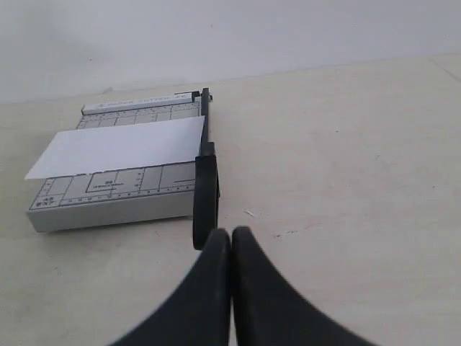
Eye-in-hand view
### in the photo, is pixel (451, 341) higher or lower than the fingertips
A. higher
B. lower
B

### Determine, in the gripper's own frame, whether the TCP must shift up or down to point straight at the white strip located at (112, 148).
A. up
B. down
B

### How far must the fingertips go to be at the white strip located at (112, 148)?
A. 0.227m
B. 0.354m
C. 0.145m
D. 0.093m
B

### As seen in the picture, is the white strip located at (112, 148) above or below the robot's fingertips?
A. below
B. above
B

